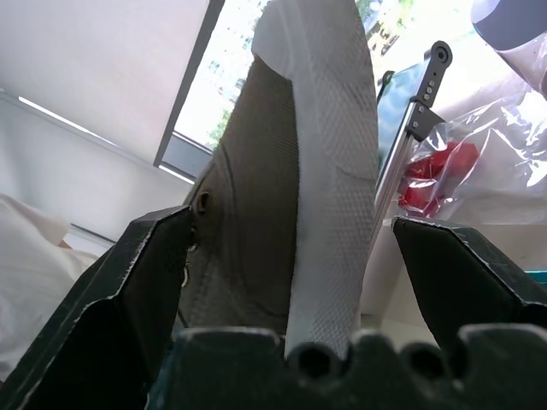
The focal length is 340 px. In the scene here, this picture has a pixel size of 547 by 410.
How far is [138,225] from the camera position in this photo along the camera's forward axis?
0.249 ft

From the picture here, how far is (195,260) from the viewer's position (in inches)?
4.02

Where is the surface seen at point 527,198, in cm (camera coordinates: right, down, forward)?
(23.1, -0.5, 29.9)

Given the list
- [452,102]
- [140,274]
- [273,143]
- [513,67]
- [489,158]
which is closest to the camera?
[140,274]

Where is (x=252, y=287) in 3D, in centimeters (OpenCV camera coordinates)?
(-0.5, 2.6, 10.6)

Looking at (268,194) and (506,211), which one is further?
(506,211)

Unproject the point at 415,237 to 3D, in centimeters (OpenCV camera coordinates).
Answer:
(3.8, 0.9, 8.8)

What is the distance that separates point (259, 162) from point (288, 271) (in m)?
0.03

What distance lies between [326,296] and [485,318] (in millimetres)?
33

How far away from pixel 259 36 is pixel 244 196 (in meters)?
0.05

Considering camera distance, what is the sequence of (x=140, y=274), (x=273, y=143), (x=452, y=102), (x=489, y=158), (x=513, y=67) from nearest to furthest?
1. (x=140, y=274)
2. (x=273, y=143)
3. (x=513, y=67)
4. (x=489, y=158)
5. (x=452, y=102)

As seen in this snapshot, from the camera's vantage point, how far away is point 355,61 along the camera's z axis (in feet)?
0.26

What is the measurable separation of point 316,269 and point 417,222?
0.03 meters

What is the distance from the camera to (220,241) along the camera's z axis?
10.0 cm

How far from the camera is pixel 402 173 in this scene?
0.42 m

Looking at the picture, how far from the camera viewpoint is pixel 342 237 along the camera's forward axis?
7.9 centimetres

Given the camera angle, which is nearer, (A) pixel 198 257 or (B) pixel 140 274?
(B) pixel 140 274

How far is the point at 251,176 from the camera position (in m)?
0.10

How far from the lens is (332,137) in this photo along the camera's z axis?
0.08 metres

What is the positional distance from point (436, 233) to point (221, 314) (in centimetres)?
6.4

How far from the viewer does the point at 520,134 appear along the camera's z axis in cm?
33.8

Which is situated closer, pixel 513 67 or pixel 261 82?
pixel 261 82

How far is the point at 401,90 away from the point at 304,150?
1.506 ft
